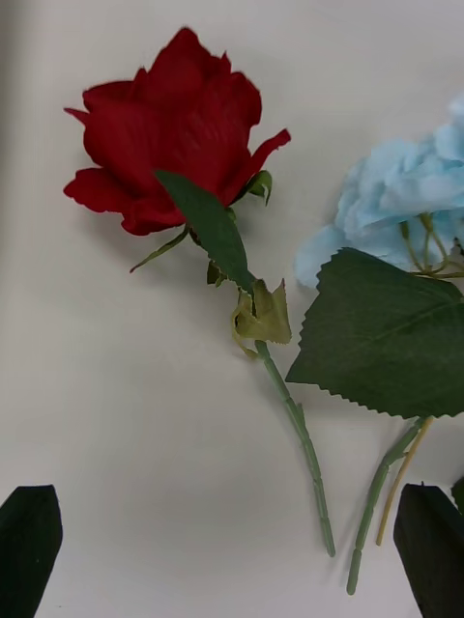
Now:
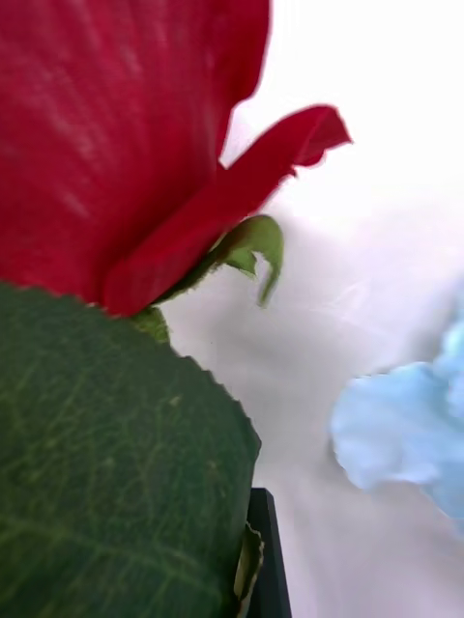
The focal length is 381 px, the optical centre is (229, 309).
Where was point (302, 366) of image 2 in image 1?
[272, 242]
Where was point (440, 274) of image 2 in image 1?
[329, 185]
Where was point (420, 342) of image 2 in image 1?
[326, 221]
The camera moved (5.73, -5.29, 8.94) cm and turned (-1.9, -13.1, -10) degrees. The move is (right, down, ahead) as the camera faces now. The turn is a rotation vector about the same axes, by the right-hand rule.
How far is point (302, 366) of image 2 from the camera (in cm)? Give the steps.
Match in image 1: (272, 242)
Lens distortion: small
With the camera's turn undone = (272, 242) rotated by (1.9, 13.1, 10) degrees = (378, 242)
Shift in y = 242 − 366 = -124 px
Pixels from centre = 242 − 309 = -67 px
Depth = (focal length × move down − pixels from centre × move ahead) ÷ shift = (381 × (-5.29) − (-67) × 8.94) ÷ (-124) = (-2015.49 − (-598.98)) ÷ (-124) = -1416.51 ÷ (-124) = 11.4 cm
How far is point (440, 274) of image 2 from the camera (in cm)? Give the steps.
Match in image 1: (329, 185)
Lens distortion: small
With the camera's turn undone = (329, 185) rotated by (1.9, 13.1, 10) degrees = (456, 187)
Shift in y = 187 − 274 = -87 px
Pixels from centre = 187 − 309 = -122 px
Depth = (focal length × move down − pixels from centre × move ahead) ÷ shift = (381 × (-5.29) − (-122) × 8.94) ÷ (-87) = (-2015.49 − (-1090.68)) ÷ (-87) = -924.81 ÷ (-87) = 10.6 cm
